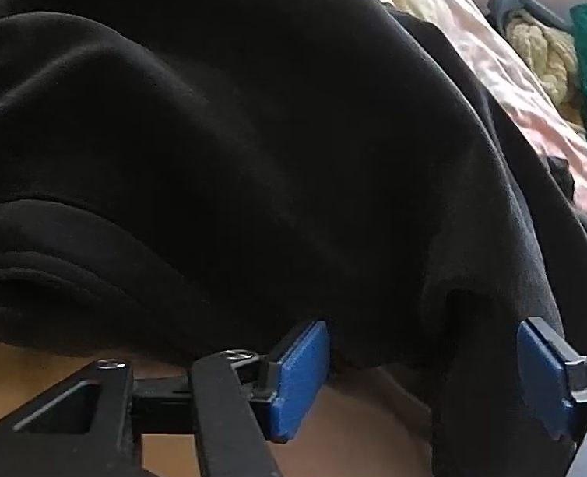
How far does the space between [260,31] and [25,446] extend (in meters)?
0.180

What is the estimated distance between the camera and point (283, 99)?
0.216 metres

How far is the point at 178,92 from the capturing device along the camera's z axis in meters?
0.196

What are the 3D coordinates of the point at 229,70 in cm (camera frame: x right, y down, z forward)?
(-2.6, -6.3, 21.6)

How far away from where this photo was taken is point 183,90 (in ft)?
0.652

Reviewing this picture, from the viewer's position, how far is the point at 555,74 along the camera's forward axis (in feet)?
4.520

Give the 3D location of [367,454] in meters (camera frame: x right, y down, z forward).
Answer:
(0.030, 0.097, 0.249)

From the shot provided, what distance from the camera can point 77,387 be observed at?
96 mm

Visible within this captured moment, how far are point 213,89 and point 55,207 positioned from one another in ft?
0.239

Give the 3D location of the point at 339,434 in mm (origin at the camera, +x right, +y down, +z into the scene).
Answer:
(18, 86, 247)

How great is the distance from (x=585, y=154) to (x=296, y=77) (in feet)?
1.940

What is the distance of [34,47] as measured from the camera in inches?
7.30

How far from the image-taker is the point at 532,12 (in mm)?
1407

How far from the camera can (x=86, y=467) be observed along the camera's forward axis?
0.232ft

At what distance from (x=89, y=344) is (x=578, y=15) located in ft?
5.241

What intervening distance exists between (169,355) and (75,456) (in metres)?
0.139

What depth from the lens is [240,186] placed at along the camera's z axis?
202mm

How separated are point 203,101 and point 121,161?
3.7 centimetres
